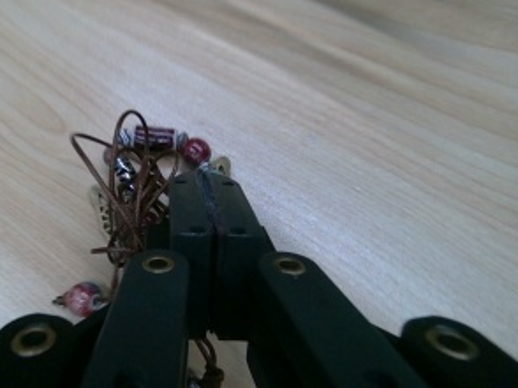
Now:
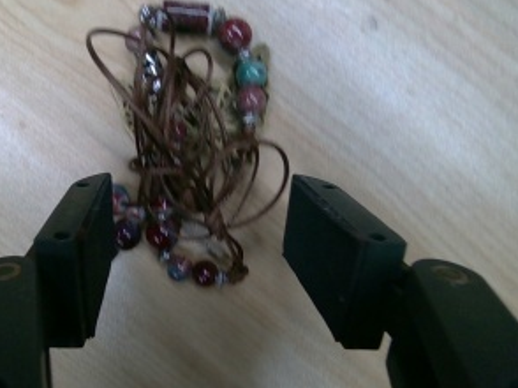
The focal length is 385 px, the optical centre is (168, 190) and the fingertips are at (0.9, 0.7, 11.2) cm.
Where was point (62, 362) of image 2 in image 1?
out of view
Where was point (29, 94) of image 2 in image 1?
[11, 203]
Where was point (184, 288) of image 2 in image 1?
out of view
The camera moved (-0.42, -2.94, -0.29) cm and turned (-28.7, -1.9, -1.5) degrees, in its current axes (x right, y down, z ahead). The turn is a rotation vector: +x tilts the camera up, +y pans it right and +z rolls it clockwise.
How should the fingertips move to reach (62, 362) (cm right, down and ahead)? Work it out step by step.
Same point in image 1: out of view, so can't triangulate
Depth ≈ 12.8 cm
Right of the camera = (x − centre x) × depth ÷ focal length = (62 − 168) × 12.8 ÷ 385 = -3.5 cm
Down from the camera = (y − centre y) × depth ÷ focal length = (362 − 190) × 12.8 ÷ 385 = 5.7 cm
Offset = (right, down, depth) − fingertips = (-3.5, 5.7, 12.8) − (0.9, 0.7, 11.2) = (-4.4, 5.0, 1.6) cm
Would the fingertips close on that exact spot? no
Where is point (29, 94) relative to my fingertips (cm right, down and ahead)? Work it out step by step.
Same point in image 1: (11, 203)
Lens distortion: small
Without the rotation = (11, 203) rotated by (28.7, 1.9, 1.5) degrees = (10, -8)
Parallax in y = -8 − 94 = -102 px
Pixels from centre = -8 − 190 = -198 px
Depth = (focal length × move down − pixels from centre × move ahead) ÷ parallax = (385 × (-2.94) − (-198) × (-0.29)) ÷ (-102) = (-1131.9 − 57.42) ÷ (-102) = -1189.32 ÷ (-102) = 11.7 cm
Right of the camera = (x − centre x) × depth ÷ focal length = (29 − 168) × 11.7 ÷ 385 = -4.2 cm
Down from the camera = (y − centre y) × depth ÷ focal length = (94 − 190) × 11.7 ÷ 385 = -2.9 cm
Offset = (right, down, depth) − fingertips = (-4.2, -2.9, 11.7) − (0.9, 0.7, 11.2) = (-5.1, -3.6, 0.5) cm
Would the fingertips close on that exact spot? no
